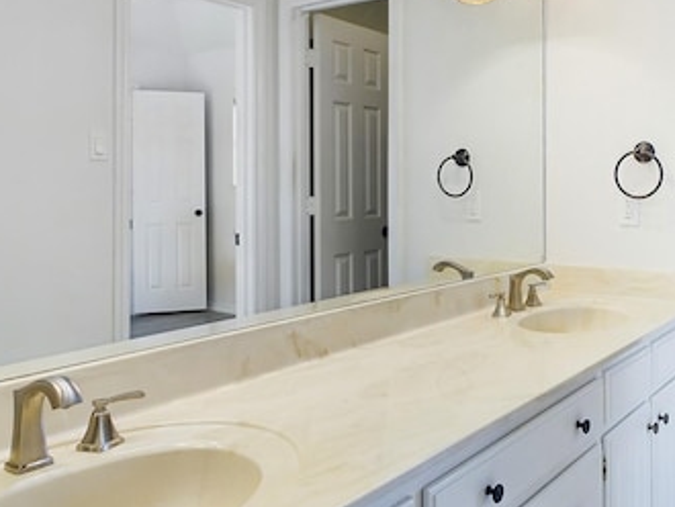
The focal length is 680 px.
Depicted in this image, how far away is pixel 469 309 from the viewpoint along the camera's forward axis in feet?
7.10

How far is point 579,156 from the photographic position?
2.37 meters

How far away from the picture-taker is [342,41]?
5.88ft

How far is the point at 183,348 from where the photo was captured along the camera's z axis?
1415mm

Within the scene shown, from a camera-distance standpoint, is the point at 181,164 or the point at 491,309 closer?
the point at 181,164

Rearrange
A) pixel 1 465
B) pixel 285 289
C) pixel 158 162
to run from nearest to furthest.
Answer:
pixel 1 465 < pixel 158 162 < pixel 285 289

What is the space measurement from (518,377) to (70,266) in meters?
0.90

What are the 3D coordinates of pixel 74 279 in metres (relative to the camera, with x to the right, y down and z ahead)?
(-0.46, 0.04, 1.35)

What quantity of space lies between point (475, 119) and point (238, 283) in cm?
109

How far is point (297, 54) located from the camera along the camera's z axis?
1644 millimetres

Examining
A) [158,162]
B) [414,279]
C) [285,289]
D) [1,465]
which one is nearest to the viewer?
[1,465]

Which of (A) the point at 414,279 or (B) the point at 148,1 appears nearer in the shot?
(B) the point at 148,1

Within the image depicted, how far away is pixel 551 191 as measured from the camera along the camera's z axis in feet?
8.09

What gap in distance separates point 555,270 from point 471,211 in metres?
0.49

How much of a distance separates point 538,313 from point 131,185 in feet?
4.34

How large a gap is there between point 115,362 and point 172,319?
160mm

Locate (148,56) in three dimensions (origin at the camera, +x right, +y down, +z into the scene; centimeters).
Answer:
(-36, -39, 137)

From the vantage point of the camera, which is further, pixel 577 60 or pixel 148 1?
pixel 577 60

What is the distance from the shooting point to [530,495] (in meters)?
1.35

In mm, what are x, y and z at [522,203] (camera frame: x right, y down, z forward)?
(681, -182, 2410)

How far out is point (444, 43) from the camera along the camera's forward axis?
81.7 inches

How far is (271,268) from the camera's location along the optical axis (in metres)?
1.65

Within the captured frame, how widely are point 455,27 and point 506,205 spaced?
2.13 feet
